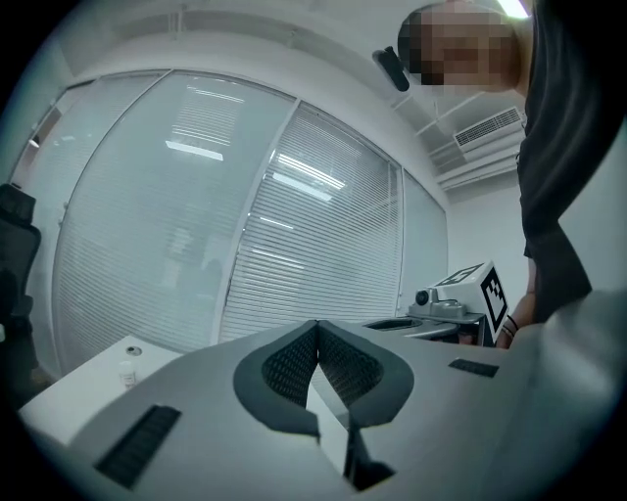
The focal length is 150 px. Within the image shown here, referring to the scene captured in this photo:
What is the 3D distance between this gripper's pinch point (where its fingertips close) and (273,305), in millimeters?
577

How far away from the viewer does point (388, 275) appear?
0.94m

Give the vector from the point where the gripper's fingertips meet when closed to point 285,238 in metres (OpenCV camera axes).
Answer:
(-0.144, -0.109, 0.568)

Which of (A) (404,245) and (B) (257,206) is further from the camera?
(A) (404,245)

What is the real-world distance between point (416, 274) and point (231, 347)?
137.1 centimetres

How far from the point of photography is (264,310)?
0.60 m

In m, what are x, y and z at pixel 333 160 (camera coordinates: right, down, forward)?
(0.120, -0.570, 0.856)

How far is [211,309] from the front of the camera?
1.675ft

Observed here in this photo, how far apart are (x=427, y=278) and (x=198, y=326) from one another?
5.519 feet

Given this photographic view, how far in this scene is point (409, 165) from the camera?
1.25m

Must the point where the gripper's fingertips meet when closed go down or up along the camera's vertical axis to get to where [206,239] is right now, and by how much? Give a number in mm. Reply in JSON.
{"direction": "up", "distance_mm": 98}

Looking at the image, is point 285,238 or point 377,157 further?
point 377,157

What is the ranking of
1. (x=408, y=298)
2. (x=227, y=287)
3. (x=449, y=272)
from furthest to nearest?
(x=449, y=272) > (x=408, y=298) > (x=227, y=287)

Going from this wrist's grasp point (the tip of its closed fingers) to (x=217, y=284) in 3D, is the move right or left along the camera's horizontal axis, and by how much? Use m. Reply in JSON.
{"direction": "left", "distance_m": 0.403}

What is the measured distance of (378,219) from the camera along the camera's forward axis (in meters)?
0.96

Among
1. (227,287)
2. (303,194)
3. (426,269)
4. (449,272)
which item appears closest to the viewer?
(227,287)

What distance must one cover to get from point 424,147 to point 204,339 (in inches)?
117.23

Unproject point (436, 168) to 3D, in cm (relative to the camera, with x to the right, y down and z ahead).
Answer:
(179.8, -120.7, 165.9)

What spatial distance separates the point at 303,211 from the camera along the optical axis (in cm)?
73.1

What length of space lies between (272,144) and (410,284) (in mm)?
1345

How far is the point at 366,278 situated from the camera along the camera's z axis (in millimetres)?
860

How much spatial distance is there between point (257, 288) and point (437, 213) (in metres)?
1.99

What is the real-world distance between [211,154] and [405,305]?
1.54 metres

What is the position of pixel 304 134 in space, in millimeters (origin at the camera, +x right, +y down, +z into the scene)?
(-66, -725, 786)

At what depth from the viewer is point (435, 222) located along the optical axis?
1.38m

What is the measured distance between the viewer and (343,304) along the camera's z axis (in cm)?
77.0

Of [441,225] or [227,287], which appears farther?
[441,225]
